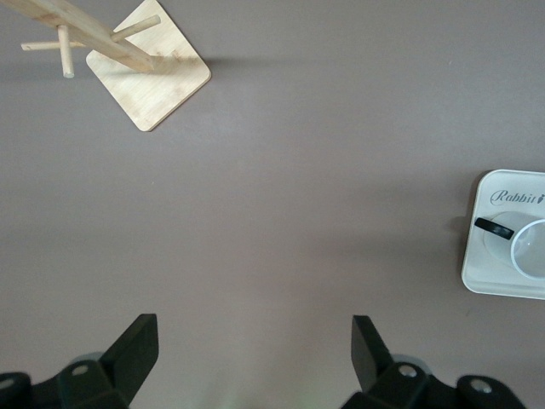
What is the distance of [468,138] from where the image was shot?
1.811 feet

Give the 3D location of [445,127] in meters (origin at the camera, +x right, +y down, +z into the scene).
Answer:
(0.287, -0.136, 0.551)

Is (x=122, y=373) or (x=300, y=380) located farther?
(x=300, y=380)

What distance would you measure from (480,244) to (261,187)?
396 mm

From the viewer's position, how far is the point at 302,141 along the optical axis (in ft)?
1.874

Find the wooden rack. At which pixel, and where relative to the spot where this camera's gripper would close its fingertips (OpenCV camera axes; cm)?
(149, 72), offset (-20.4, -29.2, 39.4)

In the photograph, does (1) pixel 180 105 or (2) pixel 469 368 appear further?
(2) pixel 469 368

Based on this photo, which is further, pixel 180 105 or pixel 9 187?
pixel 9 187

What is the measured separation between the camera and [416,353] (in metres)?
0.625

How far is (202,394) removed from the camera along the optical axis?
2.203ft

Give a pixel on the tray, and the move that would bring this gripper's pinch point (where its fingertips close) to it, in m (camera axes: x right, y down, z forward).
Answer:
(485, 272), offset (0.384, 0.052, 0.417)

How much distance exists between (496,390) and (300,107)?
0.519 metres

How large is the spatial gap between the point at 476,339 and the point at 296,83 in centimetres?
57.1

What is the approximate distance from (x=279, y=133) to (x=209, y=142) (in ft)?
0.412

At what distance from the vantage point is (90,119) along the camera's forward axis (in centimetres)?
58.9

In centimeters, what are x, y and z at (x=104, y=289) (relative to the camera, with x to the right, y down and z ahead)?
(-33.6, 15.9, 64.4)

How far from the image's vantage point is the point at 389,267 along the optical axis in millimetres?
600

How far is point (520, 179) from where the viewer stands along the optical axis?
1.819 feet

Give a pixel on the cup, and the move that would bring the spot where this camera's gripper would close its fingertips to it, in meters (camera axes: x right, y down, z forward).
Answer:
(528, 247), offset (0.448, 0.006, 0.401)

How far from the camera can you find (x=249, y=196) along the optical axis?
0.594m
